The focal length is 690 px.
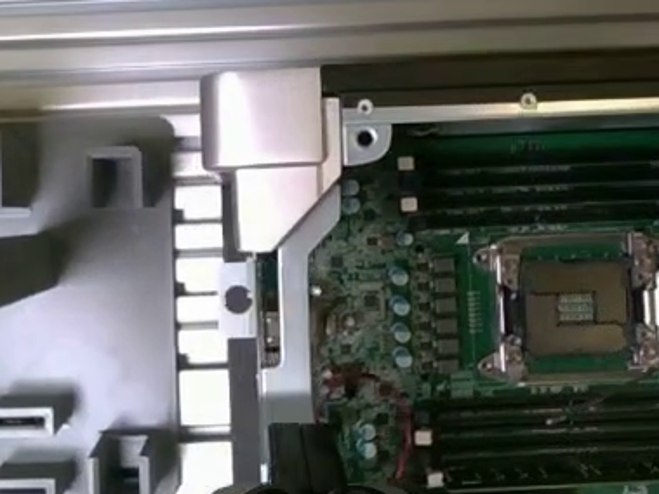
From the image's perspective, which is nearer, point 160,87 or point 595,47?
point 160,87

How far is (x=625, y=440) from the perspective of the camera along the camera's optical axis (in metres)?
0.378

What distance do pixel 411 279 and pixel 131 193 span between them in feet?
0.502

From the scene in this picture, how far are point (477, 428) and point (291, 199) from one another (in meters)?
0.210

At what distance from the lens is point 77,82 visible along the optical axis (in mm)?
360

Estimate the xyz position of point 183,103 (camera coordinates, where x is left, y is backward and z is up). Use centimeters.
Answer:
(8.0, -36.7, 7.9)

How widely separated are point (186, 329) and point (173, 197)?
0.072 m

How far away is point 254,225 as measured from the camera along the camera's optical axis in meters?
0.210

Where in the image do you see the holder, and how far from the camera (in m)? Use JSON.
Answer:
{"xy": [110, 301], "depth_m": 0.362}

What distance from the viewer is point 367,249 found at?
362 millimetres

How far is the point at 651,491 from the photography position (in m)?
0.387

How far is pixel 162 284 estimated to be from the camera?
14.33 inches

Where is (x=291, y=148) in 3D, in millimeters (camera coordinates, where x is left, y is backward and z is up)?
(12, -204, 30)

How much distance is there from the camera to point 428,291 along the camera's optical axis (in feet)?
1.202

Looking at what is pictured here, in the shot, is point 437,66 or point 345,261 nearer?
point 437,66

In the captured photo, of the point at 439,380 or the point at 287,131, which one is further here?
the point at 439,380

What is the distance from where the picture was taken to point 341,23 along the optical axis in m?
0.374

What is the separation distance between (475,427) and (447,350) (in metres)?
0.042
